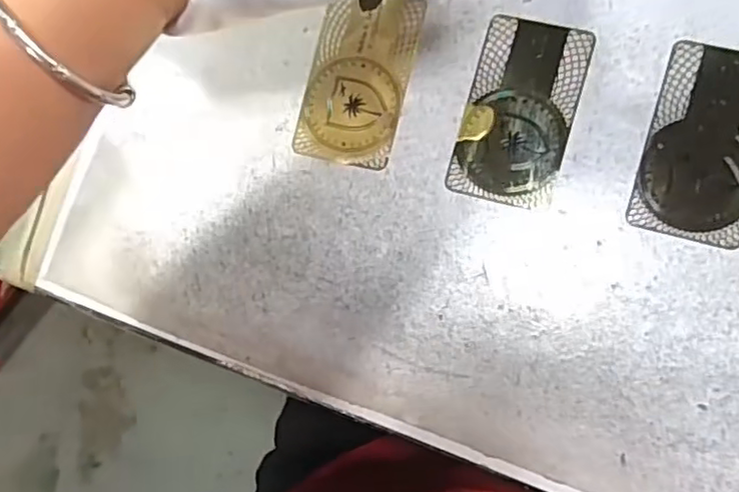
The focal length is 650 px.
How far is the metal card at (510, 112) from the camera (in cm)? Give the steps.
Edges: (545, 23), (494, 202)
Real size ≈ 8.7 cm
Size in the image = √((545 - 494)² + (202 - 23)²) = 186 px
Depth = focal length × real size / size in the image = 650 × 8.7 / 186 = 30.4 cm
